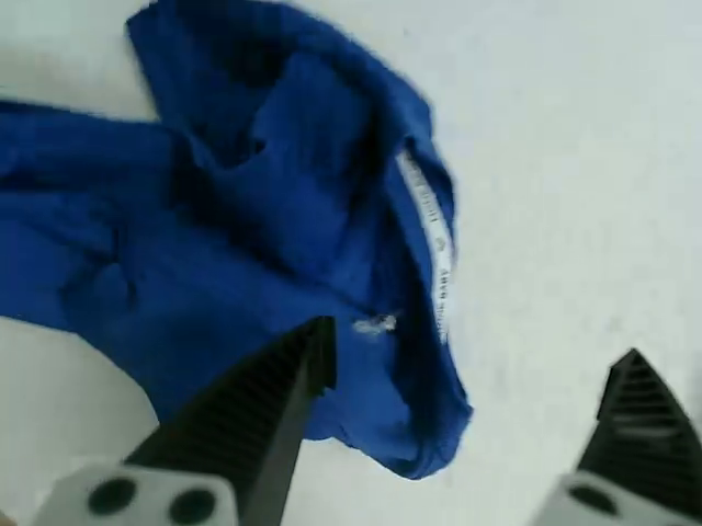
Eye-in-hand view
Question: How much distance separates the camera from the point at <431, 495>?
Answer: About 22.6 cm from the camera.

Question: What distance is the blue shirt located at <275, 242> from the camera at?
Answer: Close to 21.0 cm.

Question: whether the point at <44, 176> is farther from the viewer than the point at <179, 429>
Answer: Yes

